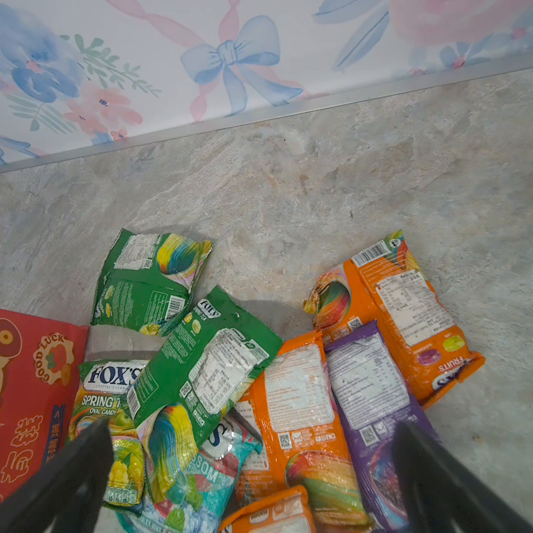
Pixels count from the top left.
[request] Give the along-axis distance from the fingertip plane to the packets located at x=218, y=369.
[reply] around 0.155 m
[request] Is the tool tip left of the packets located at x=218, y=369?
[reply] no
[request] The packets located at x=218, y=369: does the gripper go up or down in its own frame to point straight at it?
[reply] down
